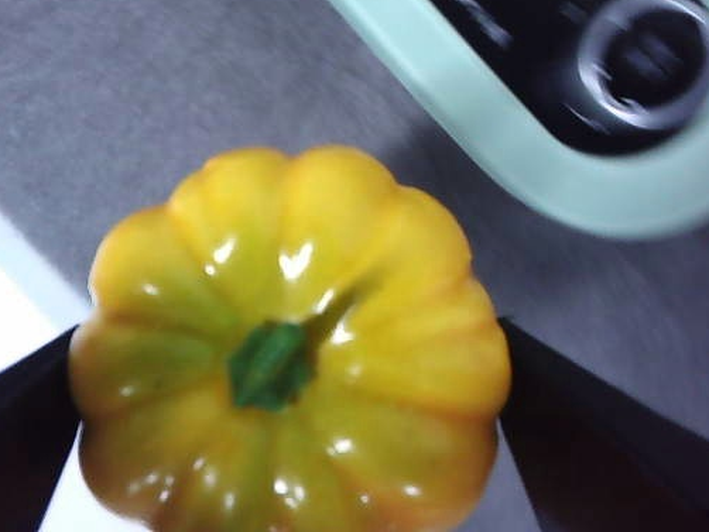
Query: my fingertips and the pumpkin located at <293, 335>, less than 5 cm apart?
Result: Yes.
